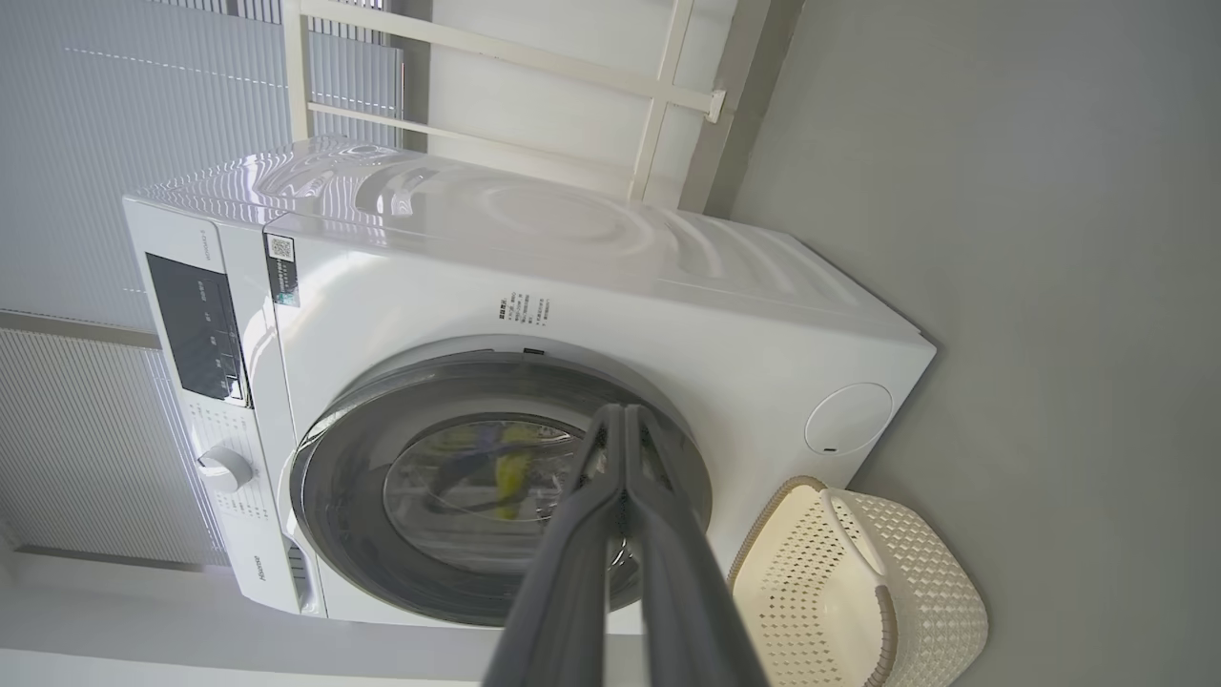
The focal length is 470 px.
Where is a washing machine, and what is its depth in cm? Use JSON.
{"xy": [417, 301], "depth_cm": 41.4}
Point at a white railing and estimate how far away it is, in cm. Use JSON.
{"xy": [654, 87], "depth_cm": 107.4}
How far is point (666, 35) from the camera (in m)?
1.06
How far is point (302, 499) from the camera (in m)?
0.46
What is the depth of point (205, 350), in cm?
42.8
